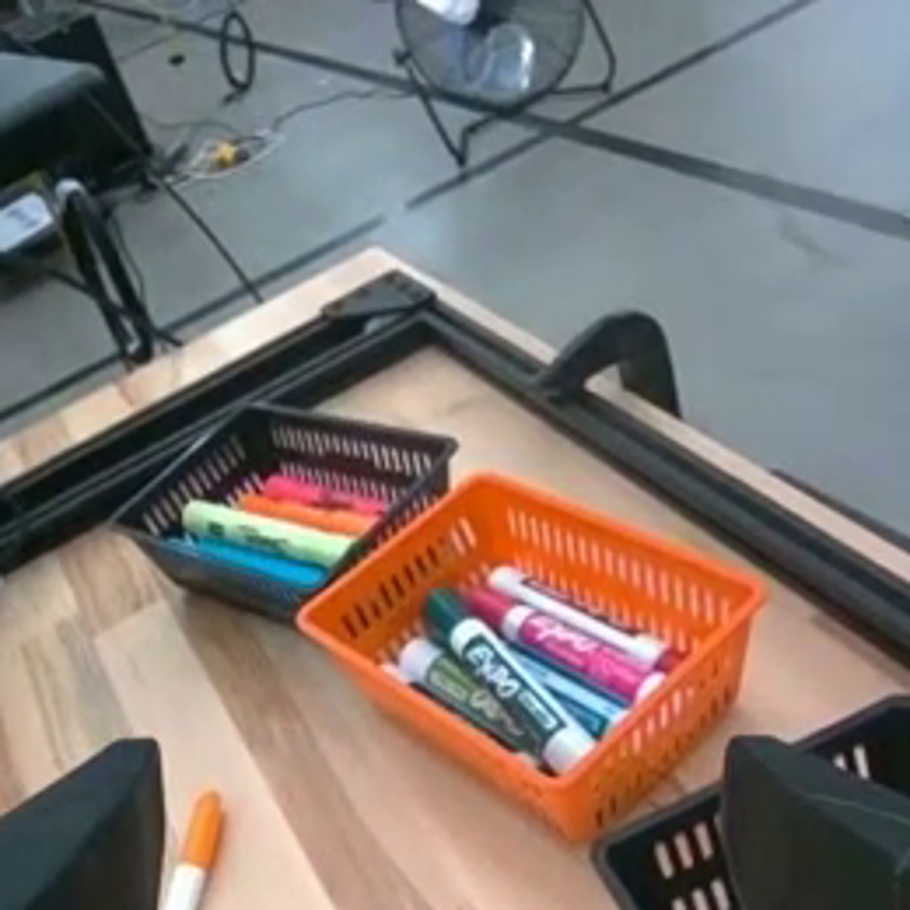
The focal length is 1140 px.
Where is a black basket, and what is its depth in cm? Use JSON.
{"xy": [365, 456], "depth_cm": 58.4}
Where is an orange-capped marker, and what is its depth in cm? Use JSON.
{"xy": [194, 866], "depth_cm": 45.0}
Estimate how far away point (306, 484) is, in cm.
61.7
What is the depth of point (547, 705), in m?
0.416
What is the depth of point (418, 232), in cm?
308.7
